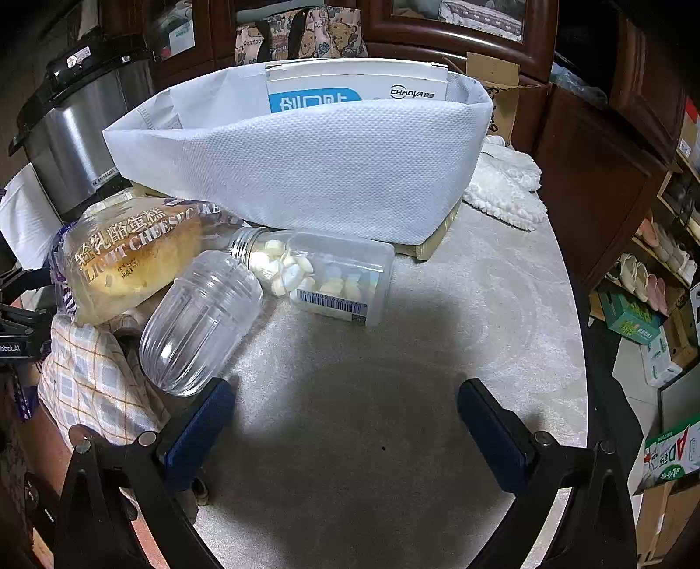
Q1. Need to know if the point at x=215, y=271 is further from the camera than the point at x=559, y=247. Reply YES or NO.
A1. NO

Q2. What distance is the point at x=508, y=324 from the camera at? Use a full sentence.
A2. In camera coordinates, the point at x=508, y=324 has a depth of 13.2 centimetres.

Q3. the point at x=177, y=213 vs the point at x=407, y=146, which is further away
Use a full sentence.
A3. Of the point at x=177, y=213 and the point at x=407, y=146, the one sitting further away is the point at x=177, y=213.

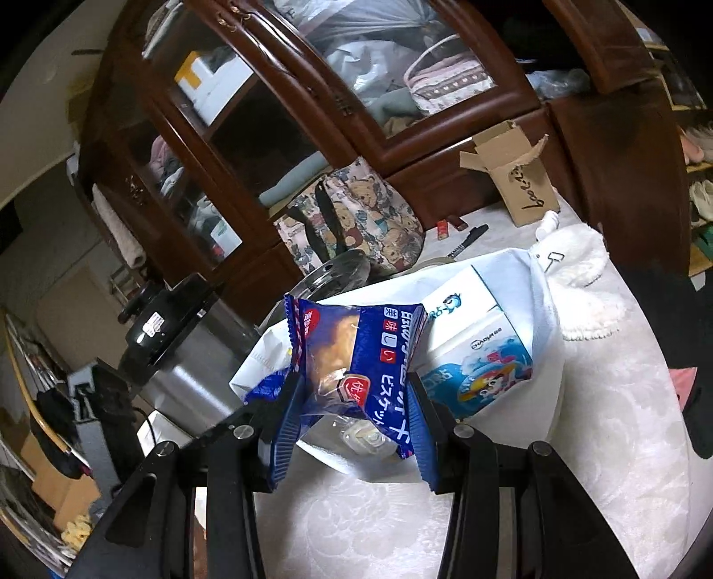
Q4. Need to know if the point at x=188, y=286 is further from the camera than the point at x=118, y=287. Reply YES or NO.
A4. NO

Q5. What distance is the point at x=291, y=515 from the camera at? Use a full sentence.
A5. In camera coordinates, the point at x=291, y=515 has a depth of 22.2 centimetres.

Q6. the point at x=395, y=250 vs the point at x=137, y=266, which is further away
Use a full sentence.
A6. Of the point at x=395, y=250 and the point at x=137, y=266, the one sitting further away is the point at x=137, y=266.

